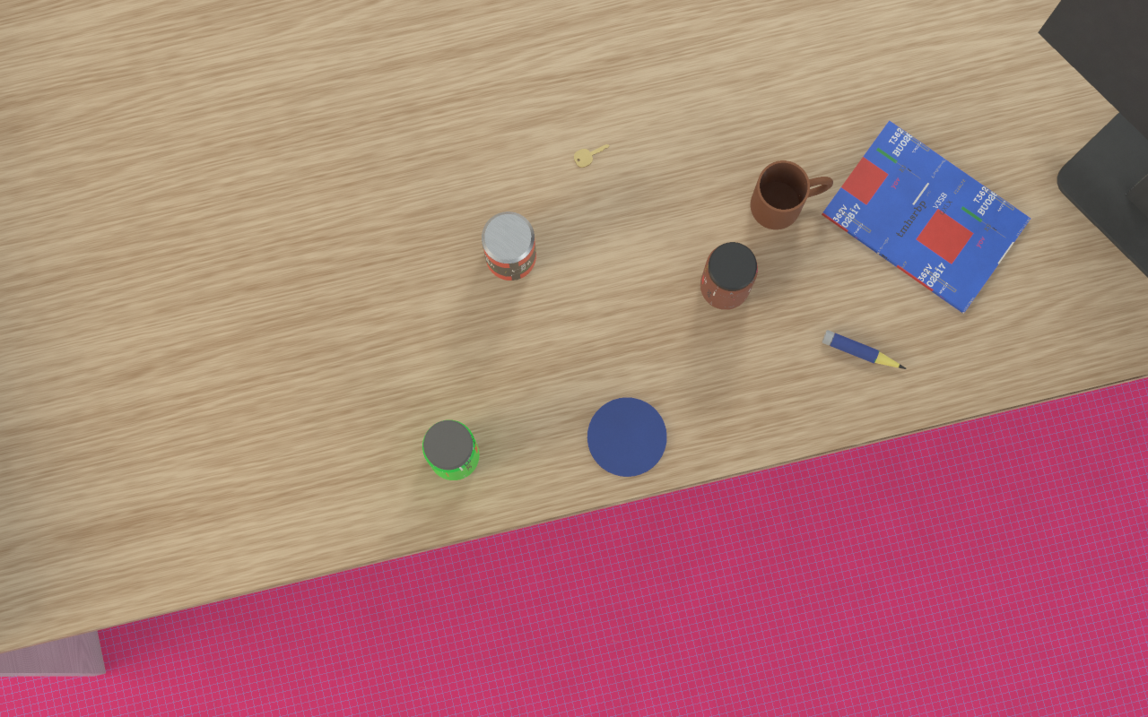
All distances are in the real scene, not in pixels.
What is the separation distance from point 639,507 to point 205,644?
0.768 meters

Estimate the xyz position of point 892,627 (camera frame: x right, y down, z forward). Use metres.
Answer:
(0.539, 0.455, 3.521)

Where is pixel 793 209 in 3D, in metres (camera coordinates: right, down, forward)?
(0.275, -0.187, 2.609)

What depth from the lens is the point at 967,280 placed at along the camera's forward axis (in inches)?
106.01

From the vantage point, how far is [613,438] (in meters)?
2.668

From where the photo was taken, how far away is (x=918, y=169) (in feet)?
8.907

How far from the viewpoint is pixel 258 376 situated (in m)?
2.685

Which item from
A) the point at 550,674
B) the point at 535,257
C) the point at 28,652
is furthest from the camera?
the point at 550,674

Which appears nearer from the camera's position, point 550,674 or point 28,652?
point 28,652

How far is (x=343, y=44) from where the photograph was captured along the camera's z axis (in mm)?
2752

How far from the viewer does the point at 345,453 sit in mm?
2670

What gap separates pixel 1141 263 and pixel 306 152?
109.5 cm

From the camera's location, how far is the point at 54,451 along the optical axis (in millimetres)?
2671

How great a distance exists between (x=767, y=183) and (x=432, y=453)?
0.576m

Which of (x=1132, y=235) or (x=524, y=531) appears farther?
(x=524, y=531)

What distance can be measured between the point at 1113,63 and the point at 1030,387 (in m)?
0.435

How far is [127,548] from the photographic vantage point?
8.701ft
